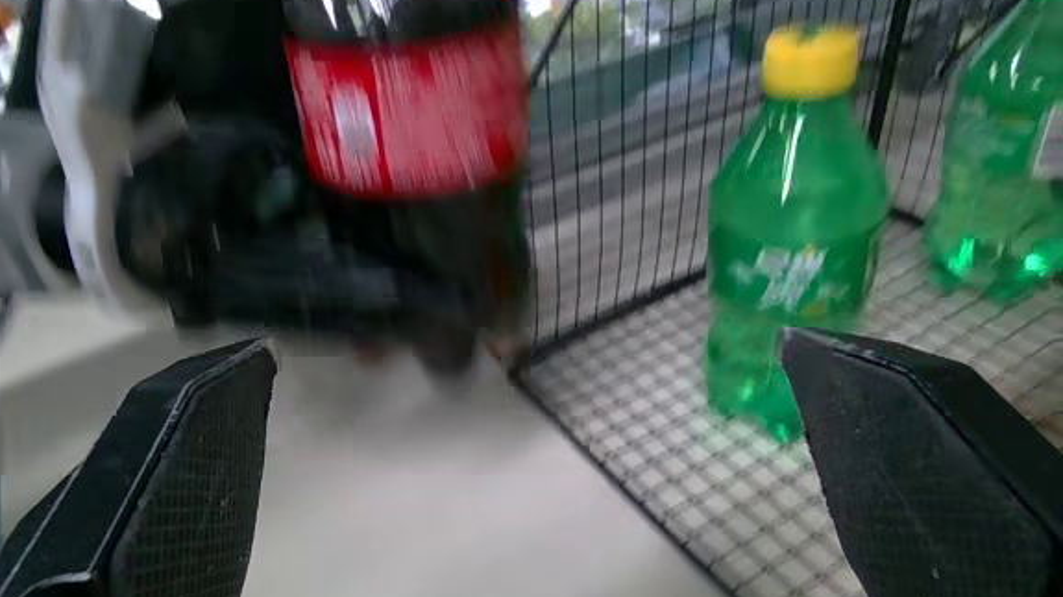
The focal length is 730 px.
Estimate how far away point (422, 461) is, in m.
0.316
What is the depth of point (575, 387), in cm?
34.2
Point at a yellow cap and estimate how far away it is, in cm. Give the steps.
Position in the image: (810, 63)
Edge pixels: (762, 60), (858, 60)
Size in the image = 858 − 762 = 96 px
Real size ≈ 3.1 cm
Distance = focal length × real size / size in the image = 730 × 3.1 / 96 = 23.6 cm
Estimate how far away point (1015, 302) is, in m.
0.342
